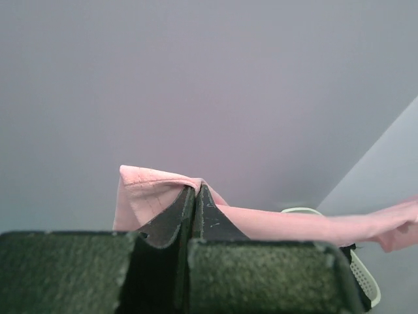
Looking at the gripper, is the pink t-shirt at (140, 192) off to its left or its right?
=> Looks like left.
